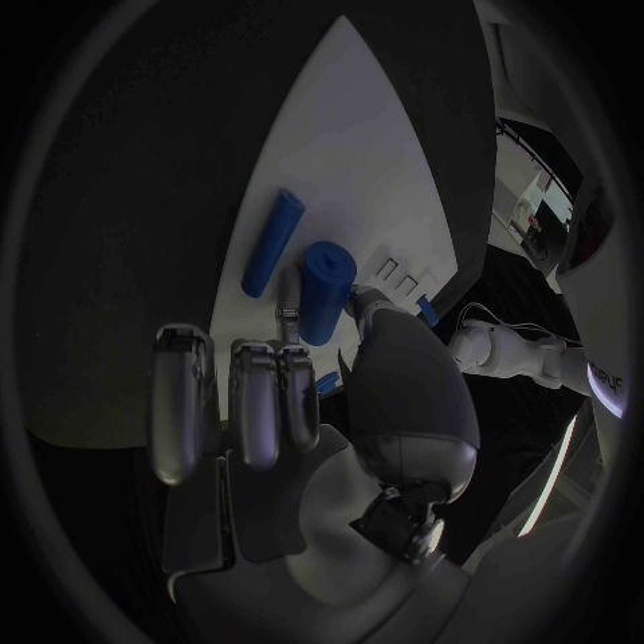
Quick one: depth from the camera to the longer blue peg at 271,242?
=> Estimated at 81mm.
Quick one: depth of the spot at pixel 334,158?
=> Estimated at 79mm.
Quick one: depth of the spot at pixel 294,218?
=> Estimated at 77mm.
